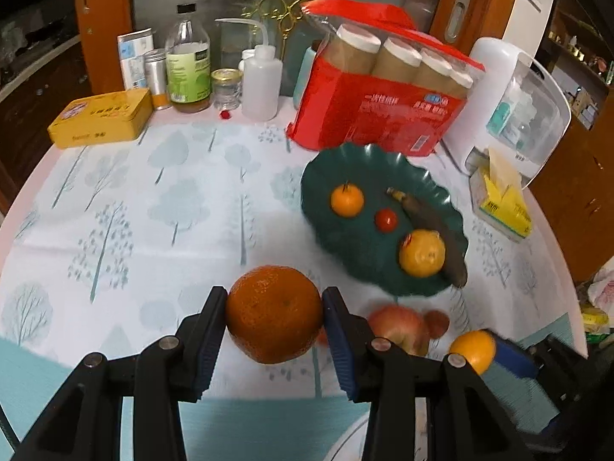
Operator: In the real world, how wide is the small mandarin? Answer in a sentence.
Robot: The small mandarin is approximately 4.2 cm in width.
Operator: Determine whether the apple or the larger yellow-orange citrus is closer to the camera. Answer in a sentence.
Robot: Checking the apple against the larger yellow-orange citrus, the one with less depth is the apple.
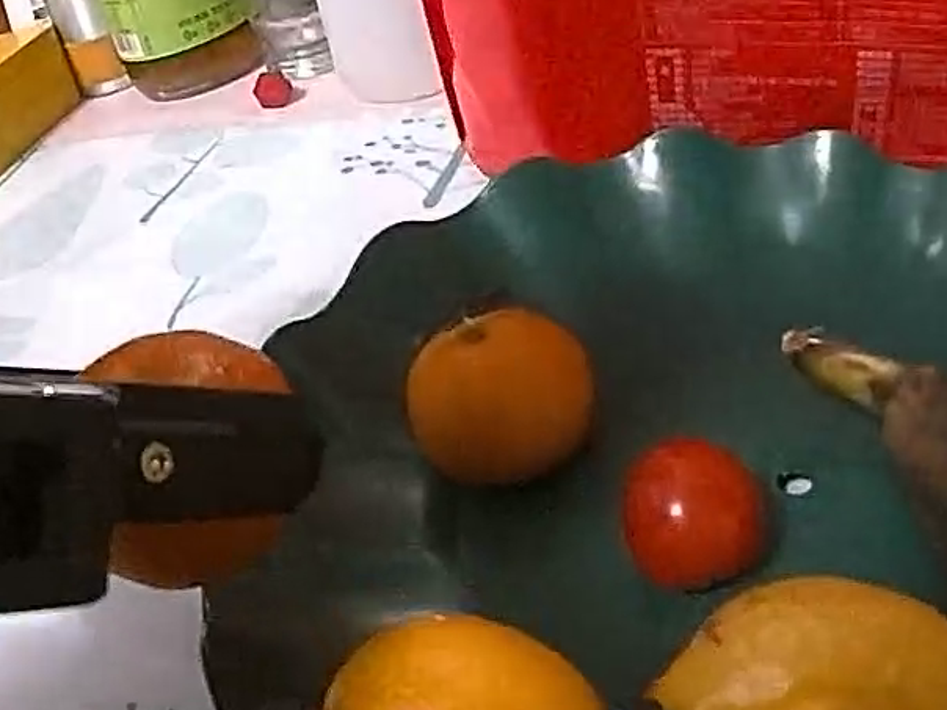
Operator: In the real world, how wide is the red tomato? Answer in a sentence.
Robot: The red tomato is approximately 2.8 cm in width.
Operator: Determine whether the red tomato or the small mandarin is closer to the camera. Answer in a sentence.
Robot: Checking the red tomato against the small mandarin, the one with less depth is the red tomato.
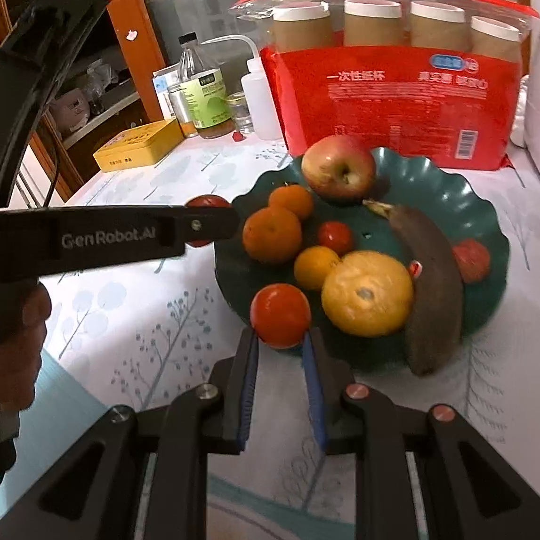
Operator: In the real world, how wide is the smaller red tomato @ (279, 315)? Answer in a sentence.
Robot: The smaller red tomato @ (279, 315) is approximately 2.6 cm in width.
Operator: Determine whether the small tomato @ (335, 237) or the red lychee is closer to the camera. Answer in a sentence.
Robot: Checking the small tomato @ (335, 237) against the red lychee, the one with less depth is the red lychee.
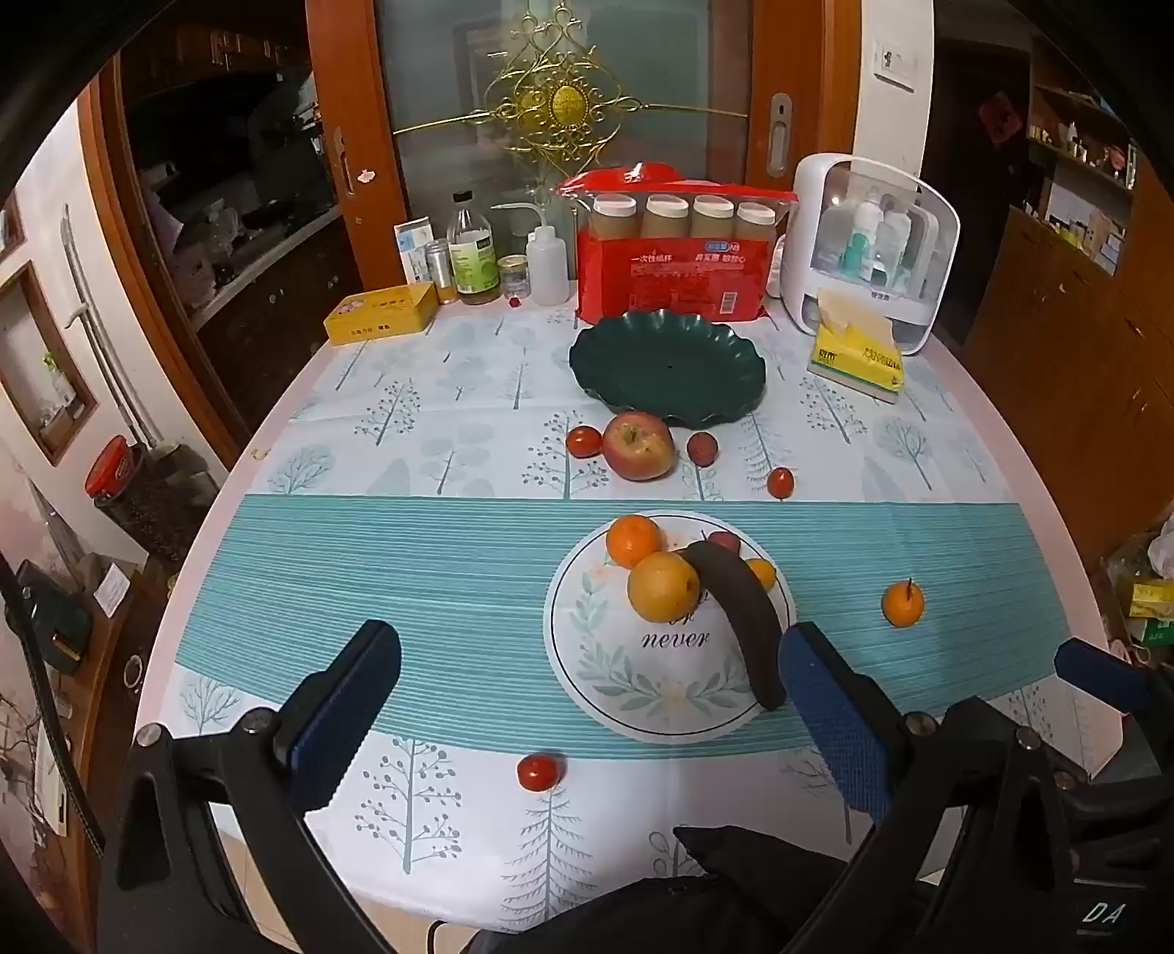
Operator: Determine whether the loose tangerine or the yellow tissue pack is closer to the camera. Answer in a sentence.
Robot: Checking the loose tangerine against the yellow tissue pack, the one with less depth is the loose tangerine.
